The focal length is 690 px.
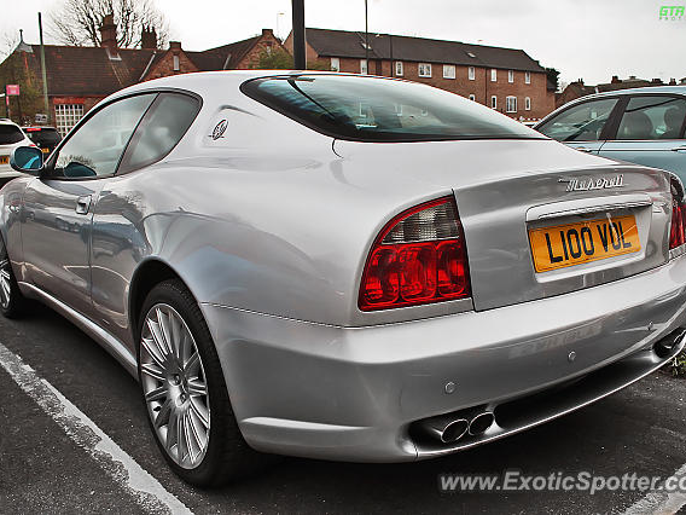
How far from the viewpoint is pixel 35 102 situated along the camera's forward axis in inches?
1558

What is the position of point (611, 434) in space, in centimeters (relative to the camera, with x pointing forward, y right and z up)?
(283, 110, -72)

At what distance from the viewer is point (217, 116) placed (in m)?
2.75

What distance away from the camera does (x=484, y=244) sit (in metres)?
2.03

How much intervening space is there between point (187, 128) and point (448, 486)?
5.62ft

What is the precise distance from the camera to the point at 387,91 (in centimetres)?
309

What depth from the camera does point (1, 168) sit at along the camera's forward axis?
451 inches

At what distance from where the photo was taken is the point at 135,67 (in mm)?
57062

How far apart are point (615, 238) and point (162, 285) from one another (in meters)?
1.60

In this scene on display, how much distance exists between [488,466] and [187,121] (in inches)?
71.0

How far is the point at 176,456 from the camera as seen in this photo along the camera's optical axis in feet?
8.37

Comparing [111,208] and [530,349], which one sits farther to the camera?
[111,208]

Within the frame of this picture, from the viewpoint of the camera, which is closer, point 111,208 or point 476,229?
point 476,229

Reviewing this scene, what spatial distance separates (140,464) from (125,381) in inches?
37.8

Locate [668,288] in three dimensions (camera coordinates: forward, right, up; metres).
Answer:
(2.47, 1.16, -0.11)

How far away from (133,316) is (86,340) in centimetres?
167

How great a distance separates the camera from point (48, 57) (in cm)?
5445

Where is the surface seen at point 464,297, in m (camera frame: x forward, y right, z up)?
(2.00, 0.35, -0.12)

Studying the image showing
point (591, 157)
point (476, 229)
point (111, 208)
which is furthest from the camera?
point (111, 208)

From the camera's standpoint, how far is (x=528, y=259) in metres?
2.10

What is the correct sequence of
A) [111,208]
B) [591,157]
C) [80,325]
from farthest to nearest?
[80,325] → [111,208] → [591,157]

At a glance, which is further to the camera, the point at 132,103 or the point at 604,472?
the point at 132,103

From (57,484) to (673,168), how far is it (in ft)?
18.3
